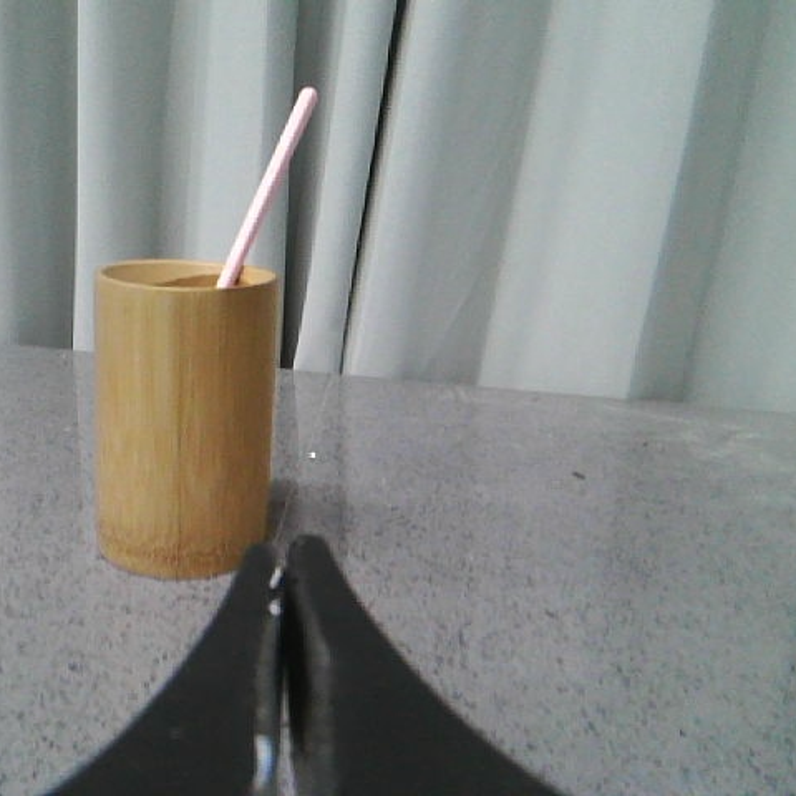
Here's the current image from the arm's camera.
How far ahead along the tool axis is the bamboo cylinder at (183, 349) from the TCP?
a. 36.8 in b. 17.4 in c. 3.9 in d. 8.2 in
d.

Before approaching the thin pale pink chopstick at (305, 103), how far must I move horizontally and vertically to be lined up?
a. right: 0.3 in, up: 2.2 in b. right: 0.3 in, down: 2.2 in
a.

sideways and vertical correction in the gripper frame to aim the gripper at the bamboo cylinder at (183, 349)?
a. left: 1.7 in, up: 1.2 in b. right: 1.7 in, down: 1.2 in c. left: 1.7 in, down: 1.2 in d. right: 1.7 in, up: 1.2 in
c.

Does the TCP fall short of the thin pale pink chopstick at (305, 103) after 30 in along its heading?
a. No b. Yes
a.

